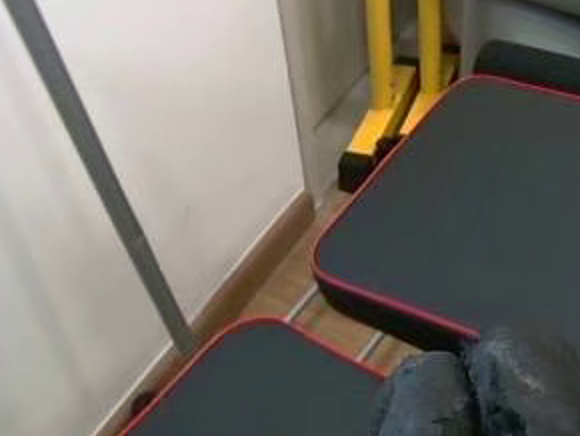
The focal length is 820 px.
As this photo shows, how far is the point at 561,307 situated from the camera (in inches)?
22.45

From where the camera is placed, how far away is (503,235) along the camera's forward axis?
634 millimetres

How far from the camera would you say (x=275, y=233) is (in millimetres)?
1251

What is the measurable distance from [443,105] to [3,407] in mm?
550

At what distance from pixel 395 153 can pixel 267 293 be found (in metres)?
0.58

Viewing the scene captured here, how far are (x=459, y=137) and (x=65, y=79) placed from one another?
1.117 ft

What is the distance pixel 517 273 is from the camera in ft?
1.97

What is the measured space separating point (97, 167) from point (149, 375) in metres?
0.44

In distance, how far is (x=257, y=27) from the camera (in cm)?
106.6

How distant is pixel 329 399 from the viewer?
0.53m

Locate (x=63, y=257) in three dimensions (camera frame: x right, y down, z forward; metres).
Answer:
(-0.235, 0.043, 0.899)

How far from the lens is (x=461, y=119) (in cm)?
75.8

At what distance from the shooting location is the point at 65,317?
0.93 m

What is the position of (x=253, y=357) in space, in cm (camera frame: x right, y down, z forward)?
(-2.4, 9.7, 56.8)

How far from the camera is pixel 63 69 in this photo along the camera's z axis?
674 mm

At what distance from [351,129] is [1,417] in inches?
32.52

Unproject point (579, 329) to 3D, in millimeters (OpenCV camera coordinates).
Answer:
(208, 81, 553)
